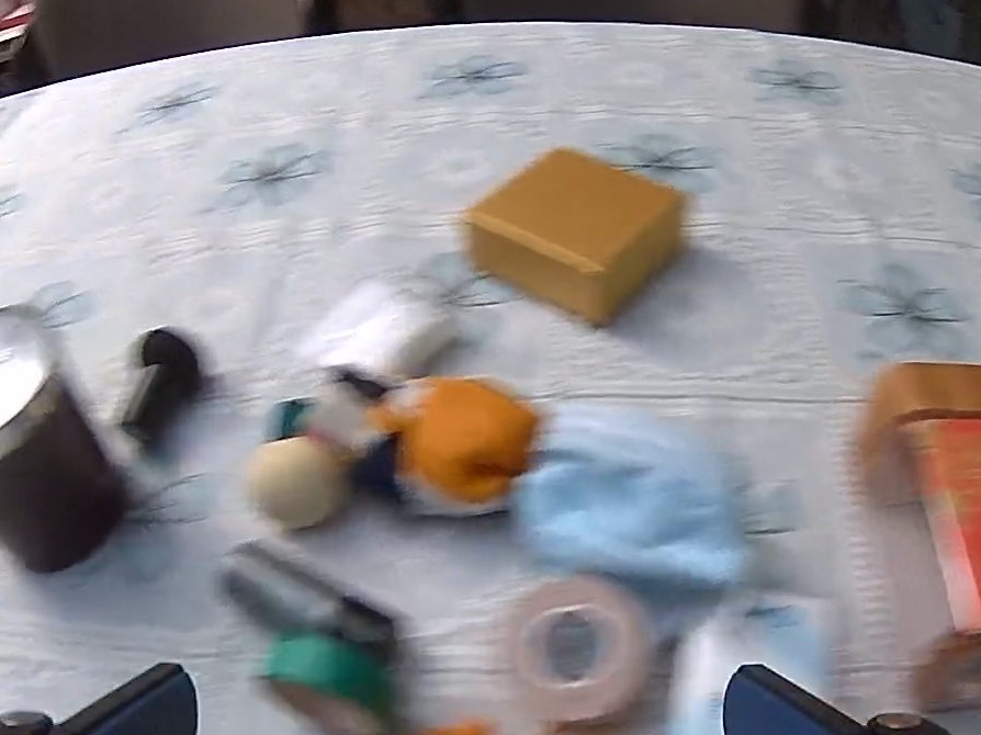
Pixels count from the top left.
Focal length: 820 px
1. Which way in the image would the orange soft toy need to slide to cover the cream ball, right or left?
Left.
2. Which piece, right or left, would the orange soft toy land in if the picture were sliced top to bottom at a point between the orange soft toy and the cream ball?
Right.
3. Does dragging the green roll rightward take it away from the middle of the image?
No.
